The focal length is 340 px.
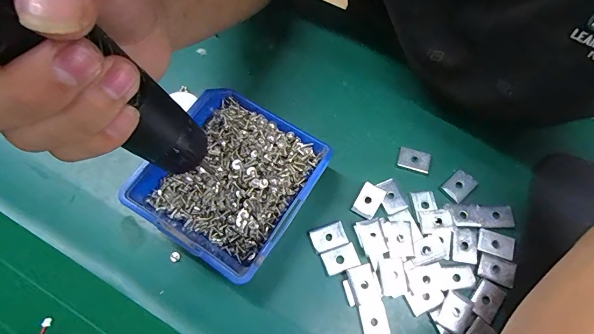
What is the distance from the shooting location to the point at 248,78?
1.138 ft

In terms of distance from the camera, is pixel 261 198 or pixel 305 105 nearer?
pixel 261 198

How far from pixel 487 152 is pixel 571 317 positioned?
16.6 centimetres

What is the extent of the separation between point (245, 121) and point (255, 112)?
0.01 metres

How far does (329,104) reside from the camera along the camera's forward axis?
33.8cm

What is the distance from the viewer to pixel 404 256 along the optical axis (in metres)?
0.28

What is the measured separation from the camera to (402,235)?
0.918 feet

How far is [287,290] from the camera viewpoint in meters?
0.28

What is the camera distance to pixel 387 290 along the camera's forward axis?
26.5 centimetres

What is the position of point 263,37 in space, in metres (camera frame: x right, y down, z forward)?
(-0.035, -0.135, 0.359)

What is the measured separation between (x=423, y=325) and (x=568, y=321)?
10.4 cm

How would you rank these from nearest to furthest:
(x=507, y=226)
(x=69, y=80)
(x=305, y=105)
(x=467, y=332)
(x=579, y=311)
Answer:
(x=69, y=80) → (x=579, y=311) → (x=467, y=332) → (x=507, y=226) → (x=305, y=105)

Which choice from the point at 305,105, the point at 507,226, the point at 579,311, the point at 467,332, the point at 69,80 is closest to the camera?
the point at 69,80

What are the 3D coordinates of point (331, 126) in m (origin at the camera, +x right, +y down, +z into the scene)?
(0.033, -0.038, 0.328)

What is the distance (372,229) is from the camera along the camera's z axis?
283mm

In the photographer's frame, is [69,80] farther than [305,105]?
No

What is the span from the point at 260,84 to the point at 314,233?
15.9 centimetres

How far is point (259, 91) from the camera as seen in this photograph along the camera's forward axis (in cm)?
34.5

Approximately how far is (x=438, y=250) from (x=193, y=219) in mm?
196

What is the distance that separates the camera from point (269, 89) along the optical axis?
1.139ft

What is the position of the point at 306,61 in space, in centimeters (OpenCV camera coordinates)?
(1.0, -11.0, 35.9)

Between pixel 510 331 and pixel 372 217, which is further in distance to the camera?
pixel 372 217

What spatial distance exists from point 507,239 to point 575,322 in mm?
105
